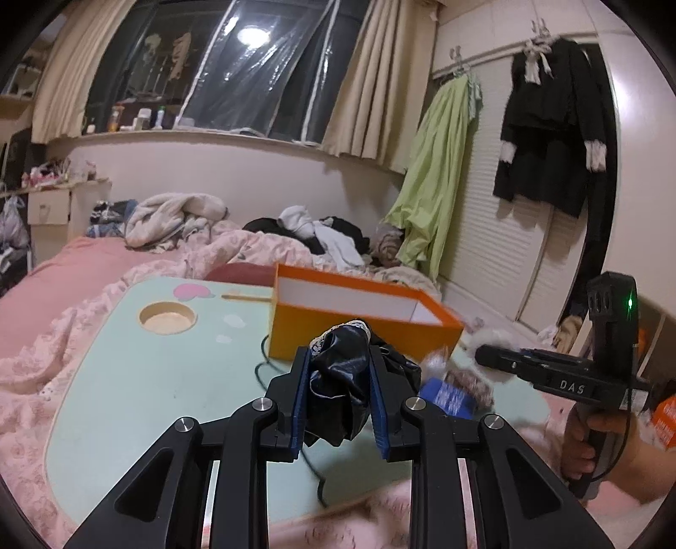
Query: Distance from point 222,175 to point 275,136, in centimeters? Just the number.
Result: 36.6
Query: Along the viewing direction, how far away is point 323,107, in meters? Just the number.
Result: 1.206
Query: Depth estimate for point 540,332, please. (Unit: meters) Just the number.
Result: 0.697
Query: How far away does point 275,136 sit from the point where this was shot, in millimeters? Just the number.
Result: 1255
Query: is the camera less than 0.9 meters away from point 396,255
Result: no
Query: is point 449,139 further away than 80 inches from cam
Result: no
